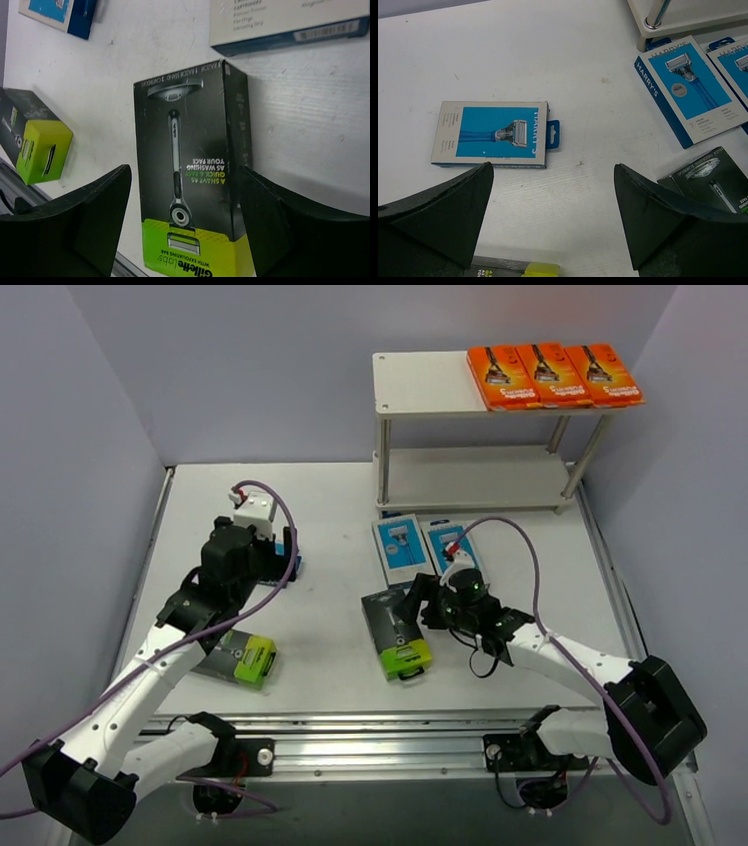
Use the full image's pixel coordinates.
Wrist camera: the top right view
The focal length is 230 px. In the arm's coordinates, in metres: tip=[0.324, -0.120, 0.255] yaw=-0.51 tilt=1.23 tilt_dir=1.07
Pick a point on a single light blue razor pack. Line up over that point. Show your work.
Single light blue razor pack: pixel (491, 135)
Going straight down, the gripper lands at: (563, 200)
Offset right in the picture: about -0.122 m
Offset up in the picture: about 0.100 m
Picture right, in the arm's axes = (cos(yaw), sin(yaw)) = (cos(-0.51), sin(-0.51)) = (0.873, -0.488)
Picture up, in the arm's axes = (-sin(yaw), cos(yaw)) = (0.488, 0.873)
Move = offset right * picture right + offset up * picture up = -0.122 * (0.873, -0.488) + 0.100 * (0.488, 0.873) = (-0.058, 0.147) m
Goal = tip + move = (0.324, -0.120) + (-0.058, 0.147) = (0.266, 0.027) m
Distance to move = sqrt((-0.058)^2 + 0.147^2) = 0.158 m
Lined up to begin with (within 0.02 m)? 0.158 >= 0.02, so no
